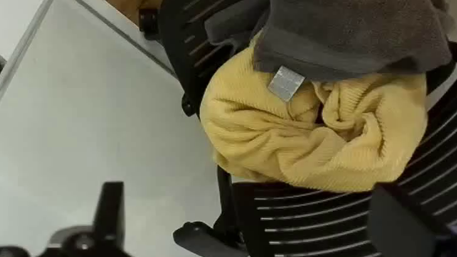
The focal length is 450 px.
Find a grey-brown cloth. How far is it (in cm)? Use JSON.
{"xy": [344, 13], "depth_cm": 72.8}
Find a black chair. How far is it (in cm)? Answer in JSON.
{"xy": [313, 247], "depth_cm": 79.9}
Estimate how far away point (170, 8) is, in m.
0.825
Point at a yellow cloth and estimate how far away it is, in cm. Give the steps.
Position in the image: (301, 149)
Edges: (203, 96), (418, 145)
Size in pixels = √((418 - 203)² + (145 - 96)²) = 221 px
Actual size ≈ 38.6 cm
Distance from the camera = focal length · actual size / size in pixels = 450 · 38.6 / 221 = 78.6 cm
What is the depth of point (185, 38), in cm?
85.3
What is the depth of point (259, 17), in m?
0.827
